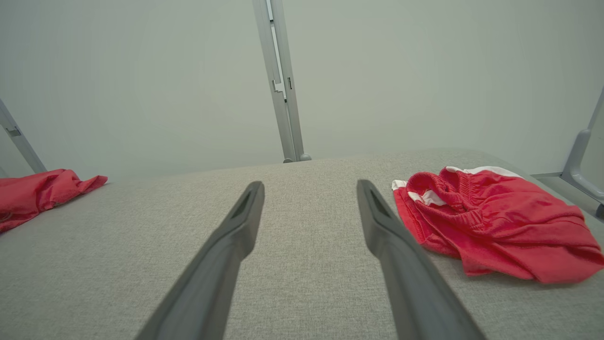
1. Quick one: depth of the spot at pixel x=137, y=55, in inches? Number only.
27.5
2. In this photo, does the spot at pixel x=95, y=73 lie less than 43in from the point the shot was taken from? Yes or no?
Yes
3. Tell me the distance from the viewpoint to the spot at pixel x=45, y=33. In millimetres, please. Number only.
675
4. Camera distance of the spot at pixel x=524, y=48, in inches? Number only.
25.0
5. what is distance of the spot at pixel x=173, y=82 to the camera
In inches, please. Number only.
28.7
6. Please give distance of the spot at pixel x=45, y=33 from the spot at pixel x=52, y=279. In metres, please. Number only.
0.847
